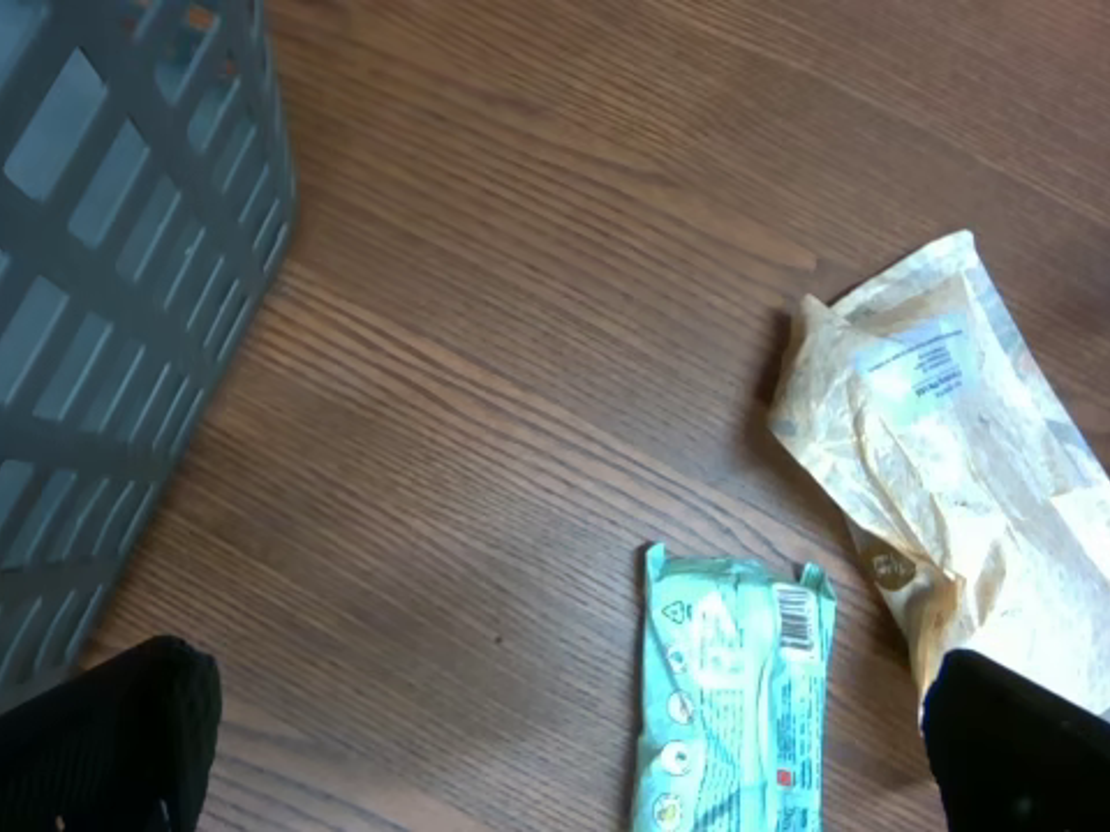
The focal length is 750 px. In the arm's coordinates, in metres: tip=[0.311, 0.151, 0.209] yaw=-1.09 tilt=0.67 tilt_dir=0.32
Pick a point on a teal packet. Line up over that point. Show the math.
Teal packet: pixel (736, 639)
Going straight down, the gripper lands at: (494, 607)
Gap right in the image ~ 0.094 m
Gap up in the image ~ -0.011 m
Image right, in the arm's axes = (cos(yaw), sin(yaw)) = (cos(-1.09), sin(-1.09)) = (0.462, -0.887)
Image up, in the arm's axes = (-sin(yaw), cos(yaw)) = (0.887, 0.462)
Move = gap right * image right + gap up * image up = 0.094 * (0.462, -0.887) + (-0.011) * (0.887, 0.462) = (0.034, -0.088) m
Target = tip + move = (0.311, 0.151) + (0.034, -0.088) = (0.345, 0.063) m
Length of the move = sqrt(0.034**2 + (-0.088)**2) = 0.094 m
Lined up to begin with (within 0.02 m)? 0.094 >= 0.02, so no
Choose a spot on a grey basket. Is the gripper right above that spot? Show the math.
Grey basket: pixel (58, 197)
Going straight down, the gripper lands at: (494, 607)
Gap right in the image ~ -0.092 m
Gap up in the image ~ 0.084 m
Image right, in the arm's axes = (cos(yaw), sin(yaw)) = (cos(-1.09), sin(-1.09)) = (0.462, -0.887)
Image up, in the arm's axes = (-sin(yaw), cos(yaw)) = (0.887, 0.462)
Move = gap right * image right + gap up * image up = -0.092 * (0.462, -0.887) + 0.084 * (0.887, 0.462) = (0.032, 0.120) m
Target = tip + move = (0.311, 0.151) + (0.032, 0.120) = (0.343, 0.271) m
Length of the move = sqrt(0.032**2 + 0.120**2) = 0.124 m
Lined up (within 0.02 m)? 0.124 >= 0.02, so no
